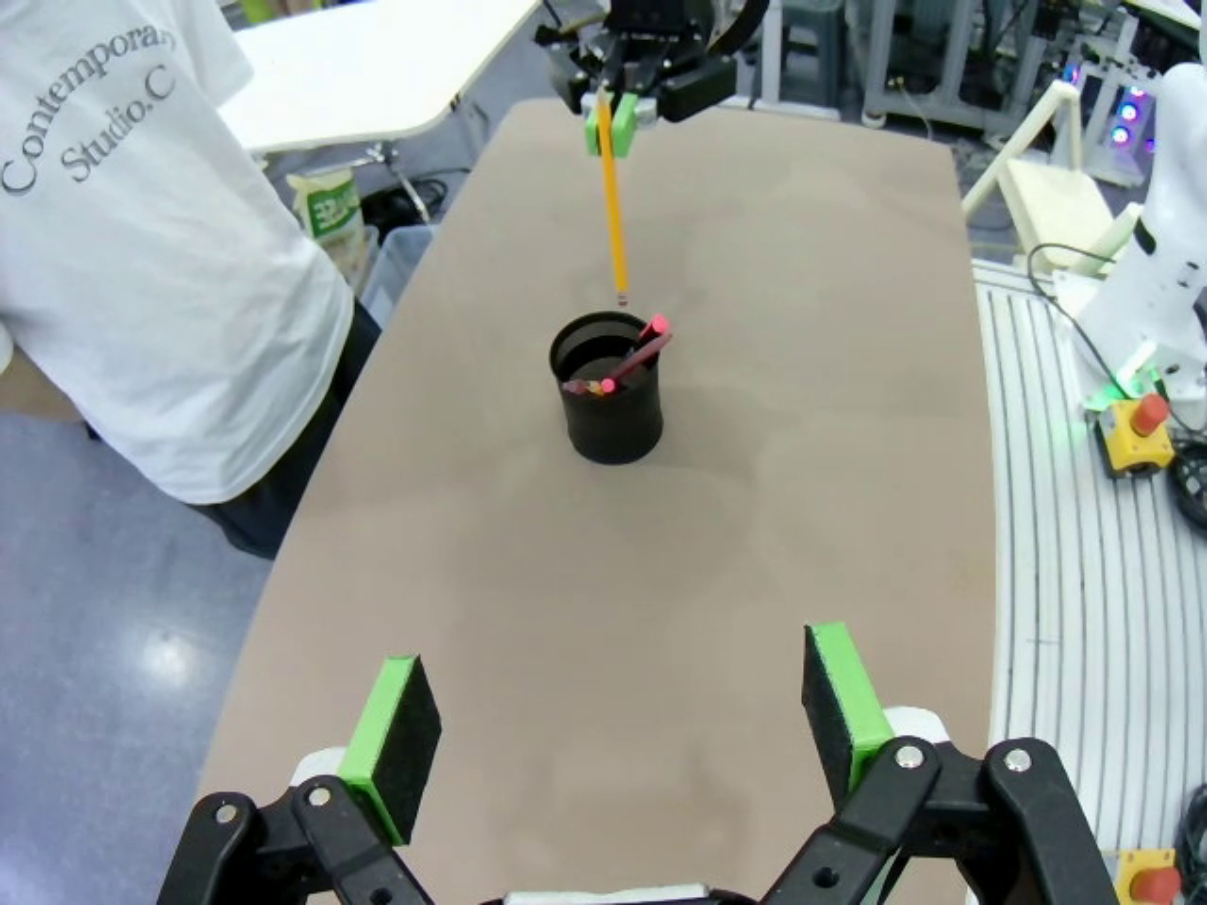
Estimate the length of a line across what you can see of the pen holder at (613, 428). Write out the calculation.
Real size ≈ 12.5 cm
Edges: (591, 313), (630, 461)
Size in the image = √((630 − 591)² + (461 − 313)²) = 153 px
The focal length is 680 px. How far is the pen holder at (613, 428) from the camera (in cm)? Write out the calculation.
Depth = focal length × real size / size in the image = 680 × 12.5 / 153 = 55.6 cm
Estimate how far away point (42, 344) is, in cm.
48.6
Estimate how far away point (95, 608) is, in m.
1.599
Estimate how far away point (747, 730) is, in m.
0.458
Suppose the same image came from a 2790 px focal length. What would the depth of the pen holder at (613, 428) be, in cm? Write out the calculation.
Depth = focal length × real size / size in the image = 2790 × 12.5 / 153 = 227.9 cm
